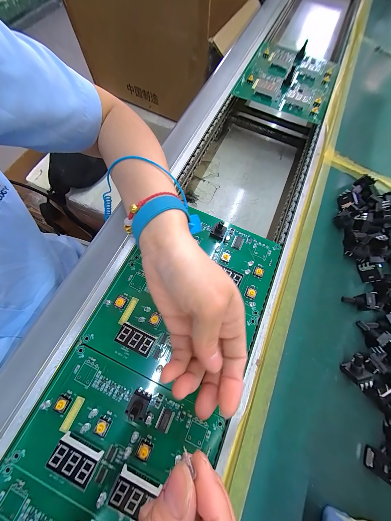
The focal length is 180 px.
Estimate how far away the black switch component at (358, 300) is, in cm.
20.0
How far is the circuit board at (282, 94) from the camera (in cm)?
34.6
